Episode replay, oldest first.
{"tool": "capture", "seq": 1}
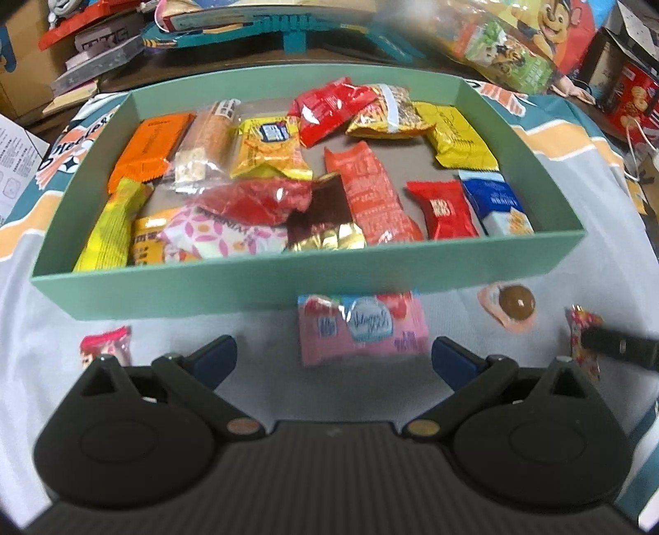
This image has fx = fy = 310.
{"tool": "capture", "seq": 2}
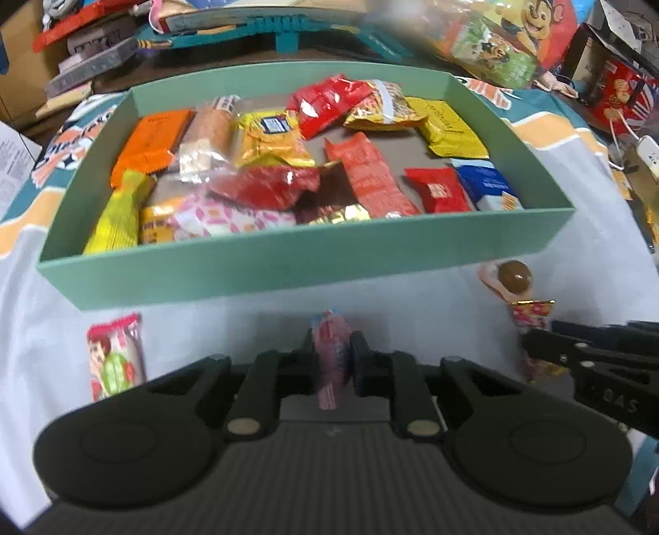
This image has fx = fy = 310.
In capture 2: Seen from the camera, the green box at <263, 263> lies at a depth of 16 centimetres.
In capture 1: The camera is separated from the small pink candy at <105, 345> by 15 centimetres.
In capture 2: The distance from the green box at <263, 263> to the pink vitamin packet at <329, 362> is 7 centimetres.
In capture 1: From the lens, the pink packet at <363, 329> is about 17 centimetres away.
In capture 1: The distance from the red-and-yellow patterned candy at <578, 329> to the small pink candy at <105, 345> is 34 centimetres.
